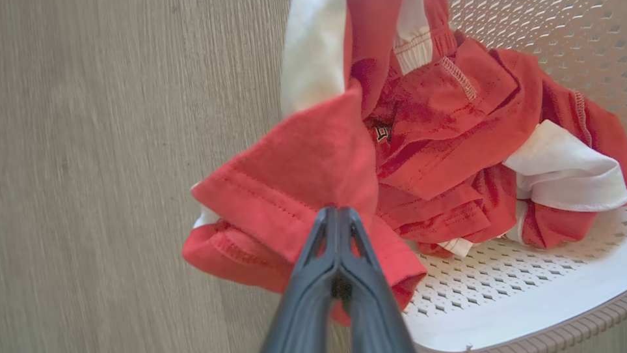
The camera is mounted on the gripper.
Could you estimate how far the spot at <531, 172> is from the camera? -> 23.0 centimetres
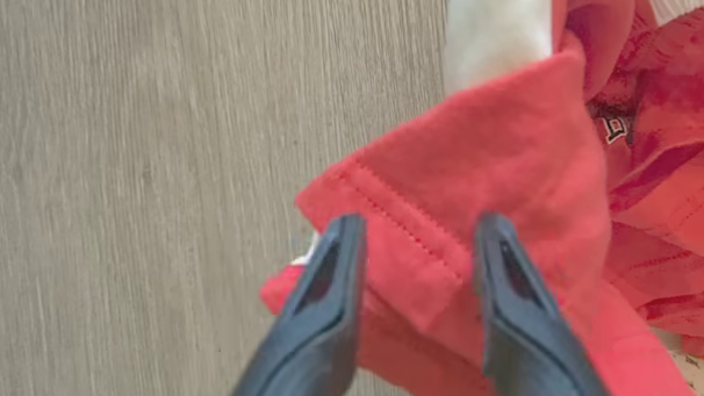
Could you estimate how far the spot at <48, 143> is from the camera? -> 28.7 centimetres
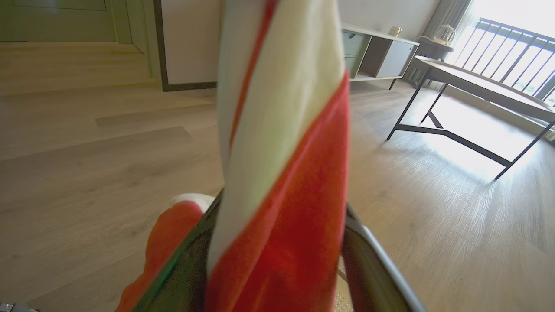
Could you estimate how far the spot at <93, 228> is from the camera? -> 55.6 centimetres
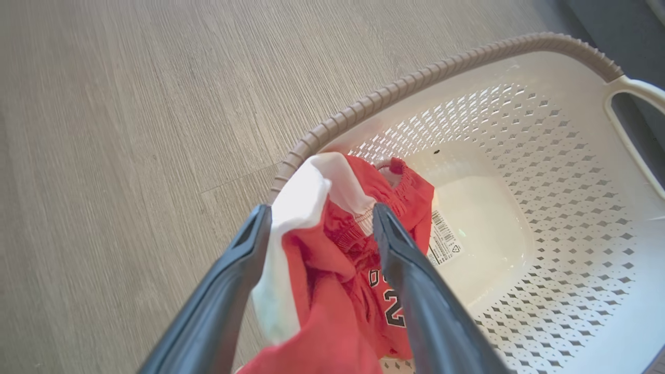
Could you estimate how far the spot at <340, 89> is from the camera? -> 33.0 centimetres
